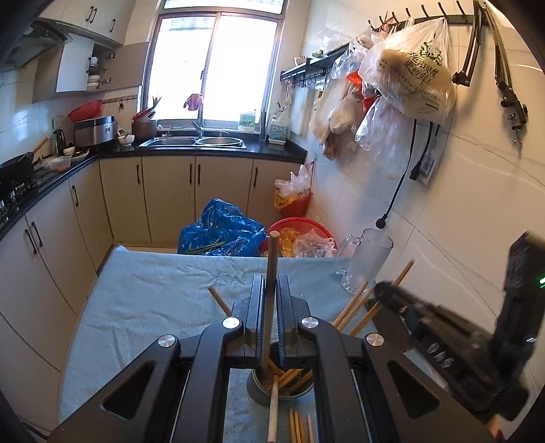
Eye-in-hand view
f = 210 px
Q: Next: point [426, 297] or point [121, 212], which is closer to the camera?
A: Point [426, 297].
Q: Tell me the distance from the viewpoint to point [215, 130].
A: ~1.59 metres.
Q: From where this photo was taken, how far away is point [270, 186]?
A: ~1.41 metres.
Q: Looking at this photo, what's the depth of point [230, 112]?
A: ~1.63 metres.
